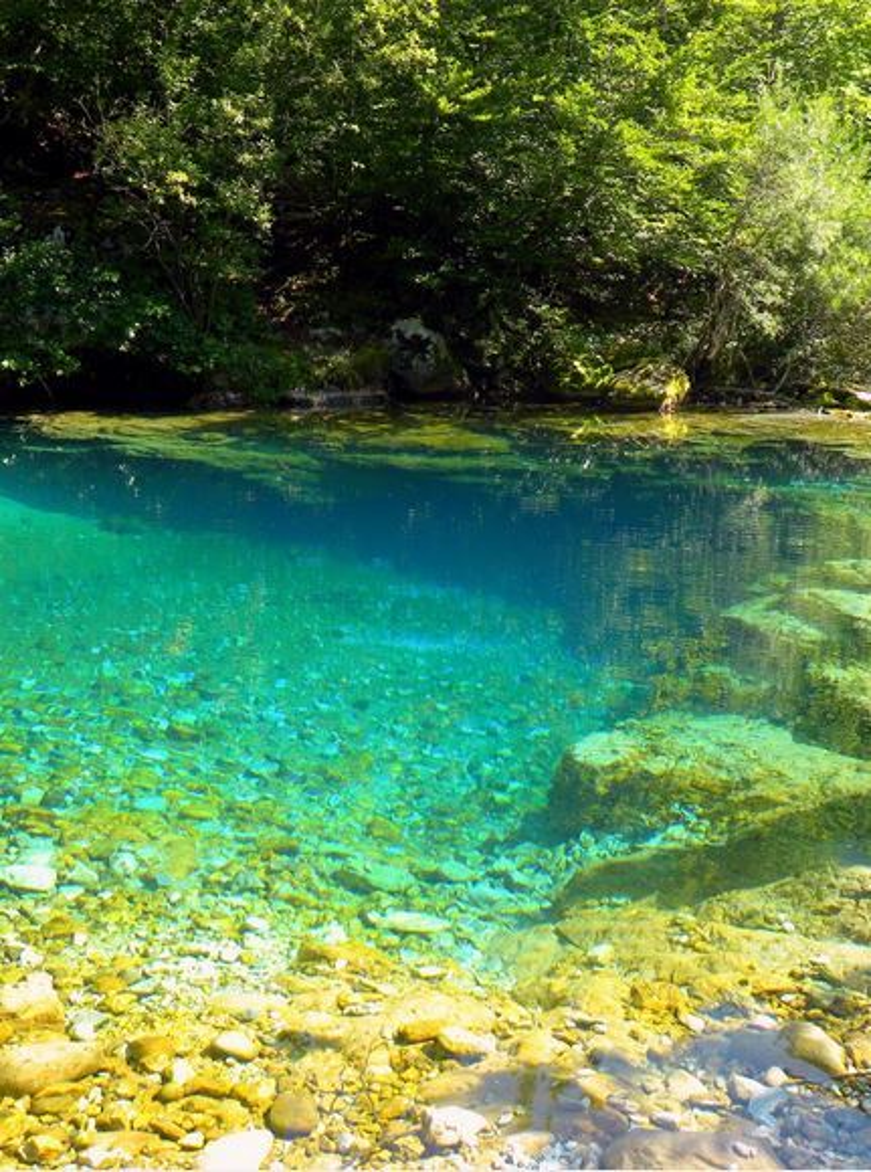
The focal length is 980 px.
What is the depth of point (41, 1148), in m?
2.789
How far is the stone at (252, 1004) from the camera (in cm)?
356.4
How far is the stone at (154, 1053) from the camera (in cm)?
322.7
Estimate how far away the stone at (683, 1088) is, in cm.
309.0
